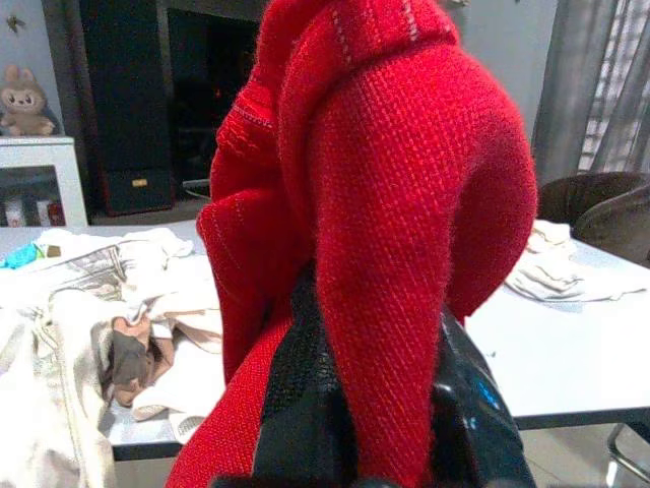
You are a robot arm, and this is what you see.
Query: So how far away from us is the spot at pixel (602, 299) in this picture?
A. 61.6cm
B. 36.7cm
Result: A
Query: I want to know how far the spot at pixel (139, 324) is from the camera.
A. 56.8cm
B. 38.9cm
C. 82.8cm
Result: B
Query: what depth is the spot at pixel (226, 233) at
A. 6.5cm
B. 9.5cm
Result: B
